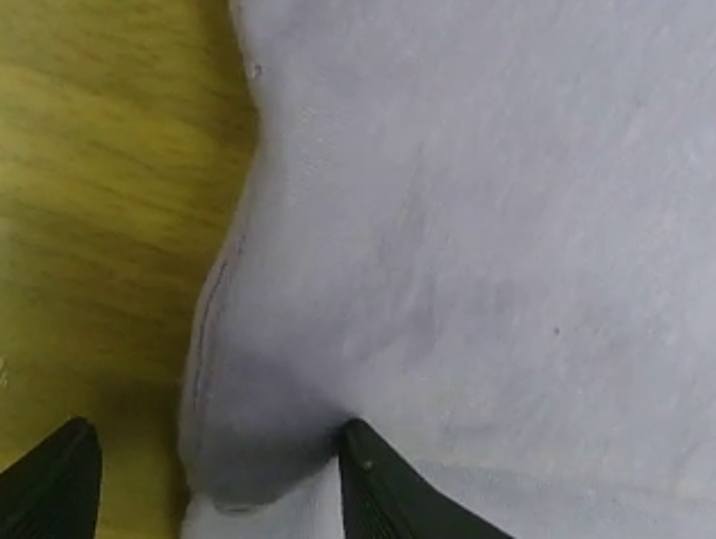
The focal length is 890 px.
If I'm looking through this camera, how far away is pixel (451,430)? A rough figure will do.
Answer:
roughly 0.16 m
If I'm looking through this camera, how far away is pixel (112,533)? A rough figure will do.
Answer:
roughly 0.16 m
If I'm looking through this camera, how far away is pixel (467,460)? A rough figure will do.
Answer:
roughly 0.16 m
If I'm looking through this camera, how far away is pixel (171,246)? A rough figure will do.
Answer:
roughly 0.14 m
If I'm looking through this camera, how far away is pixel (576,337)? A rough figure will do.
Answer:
roughly 0.16 m
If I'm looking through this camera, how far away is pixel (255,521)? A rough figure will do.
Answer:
roughly 0.16 m
